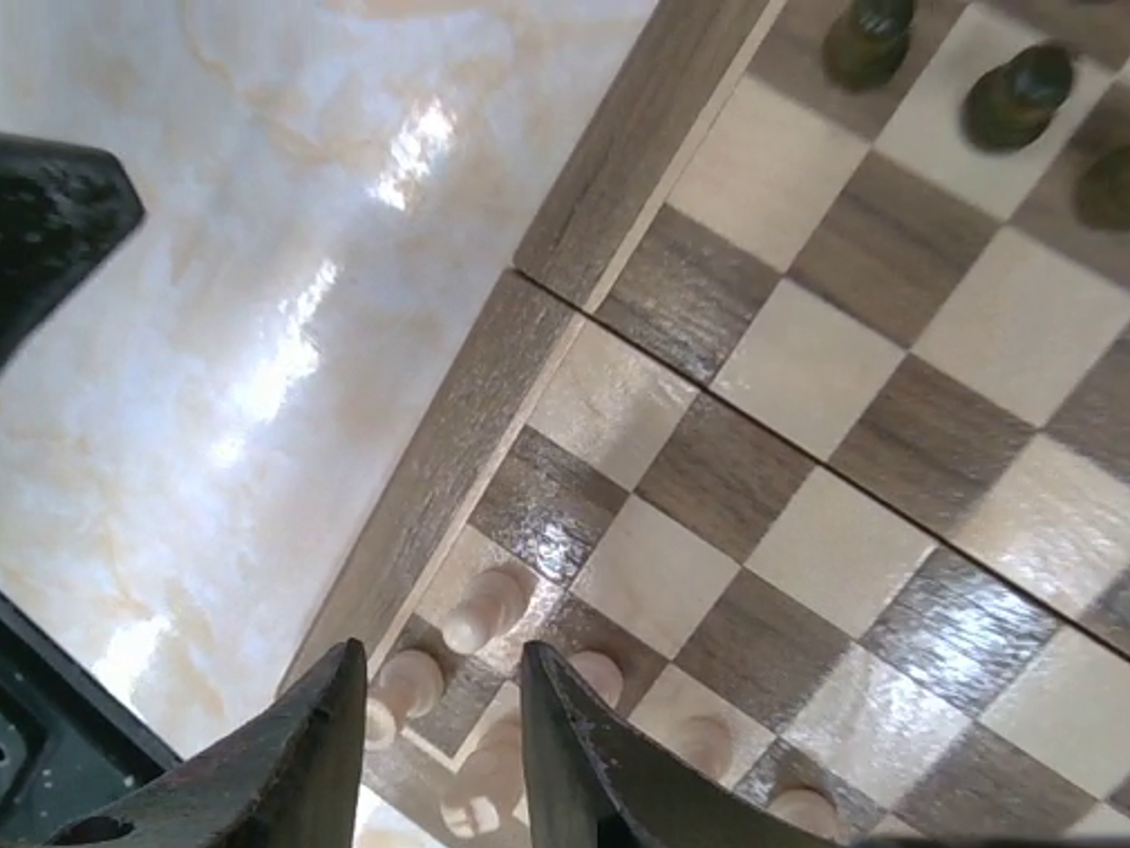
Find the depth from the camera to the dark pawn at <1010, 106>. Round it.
6 in from the camera.

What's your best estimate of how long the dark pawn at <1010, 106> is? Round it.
It's 1 in long.

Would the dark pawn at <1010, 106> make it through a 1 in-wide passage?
yes

